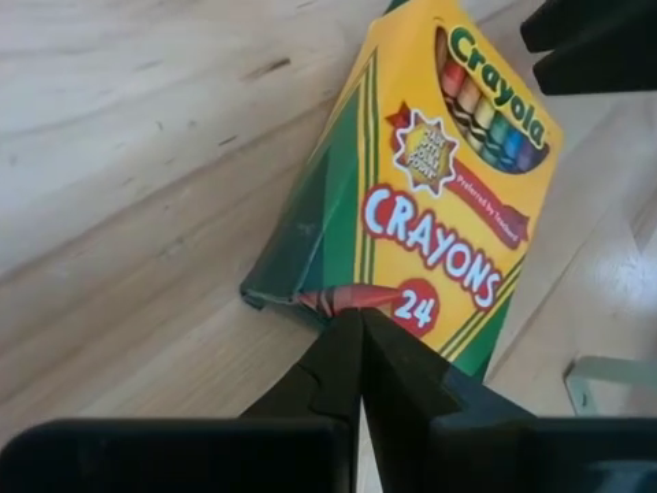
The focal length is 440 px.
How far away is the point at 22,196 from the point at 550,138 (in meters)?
0.135

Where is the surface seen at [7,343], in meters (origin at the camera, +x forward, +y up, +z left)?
(0.081, -0.018, 0.060)

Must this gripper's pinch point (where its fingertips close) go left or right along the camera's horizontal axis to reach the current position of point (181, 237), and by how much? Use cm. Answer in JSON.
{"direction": "left", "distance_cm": 4.1}

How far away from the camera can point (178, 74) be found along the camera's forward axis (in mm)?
101

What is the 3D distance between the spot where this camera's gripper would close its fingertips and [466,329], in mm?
28

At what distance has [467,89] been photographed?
0.387ft

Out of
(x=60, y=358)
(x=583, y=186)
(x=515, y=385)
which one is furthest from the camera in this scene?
(x=583, y=186)

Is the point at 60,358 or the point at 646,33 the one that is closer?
the point at 60,358

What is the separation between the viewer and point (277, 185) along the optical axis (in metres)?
0.113

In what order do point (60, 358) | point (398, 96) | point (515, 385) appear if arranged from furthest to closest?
point (515, 385), point (398, 96), point (60, 358)

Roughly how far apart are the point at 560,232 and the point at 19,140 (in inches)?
7.52

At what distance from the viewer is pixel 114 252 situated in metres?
0.092

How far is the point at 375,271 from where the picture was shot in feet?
0.334

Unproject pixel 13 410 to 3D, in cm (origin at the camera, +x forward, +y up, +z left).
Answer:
(8.0, -3.0, 5.9)

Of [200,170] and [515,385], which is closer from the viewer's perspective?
[200,170]

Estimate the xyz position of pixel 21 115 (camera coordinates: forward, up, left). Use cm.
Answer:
(8.4, 2.5, 5.9)

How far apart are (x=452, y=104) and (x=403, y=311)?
5.5 centimetres

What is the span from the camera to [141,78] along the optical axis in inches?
3.80

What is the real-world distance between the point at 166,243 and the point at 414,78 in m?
0.072

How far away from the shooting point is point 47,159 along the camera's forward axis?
0.086 m

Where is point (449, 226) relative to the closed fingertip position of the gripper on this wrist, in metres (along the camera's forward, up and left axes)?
(0.003, 0.025, -0.022)

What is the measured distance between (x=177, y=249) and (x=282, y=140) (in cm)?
3.9

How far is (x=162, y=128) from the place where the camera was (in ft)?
0.323

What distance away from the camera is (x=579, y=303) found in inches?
7.69

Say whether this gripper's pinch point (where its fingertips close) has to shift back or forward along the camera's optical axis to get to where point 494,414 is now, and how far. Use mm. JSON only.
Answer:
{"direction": "back", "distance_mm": 50}

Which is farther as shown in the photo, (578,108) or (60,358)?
(578,108)

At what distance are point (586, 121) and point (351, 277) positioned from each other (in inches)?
6.86
